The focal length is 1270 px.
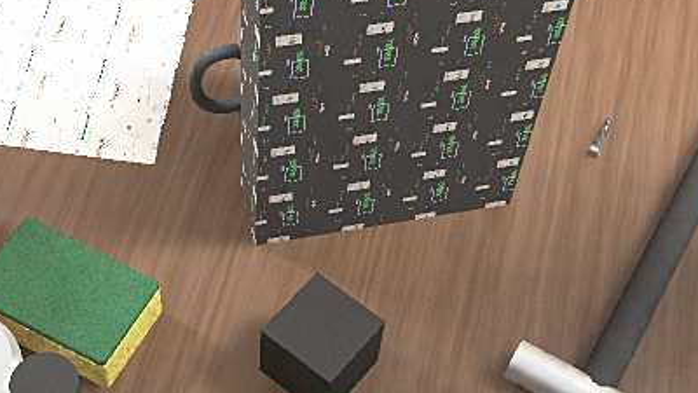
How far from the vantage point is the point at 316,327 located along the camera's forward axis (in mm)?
787

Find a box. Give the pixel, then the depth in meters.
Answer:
(400, 35), 0.726 meters

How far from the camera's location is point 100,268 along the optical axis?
2.687ft

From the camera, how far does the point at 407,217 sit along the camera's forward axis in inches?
35.30

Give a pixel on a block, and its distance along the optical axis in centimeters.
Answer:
(320,343), 78.1 centimeters

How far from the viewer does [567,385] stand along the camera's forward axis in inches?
31.89

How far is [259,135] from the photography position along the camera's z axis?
2.541 feet

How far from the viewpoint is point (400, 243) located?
89.0 cm

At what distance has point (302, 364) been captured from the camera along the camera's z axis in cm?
77.5
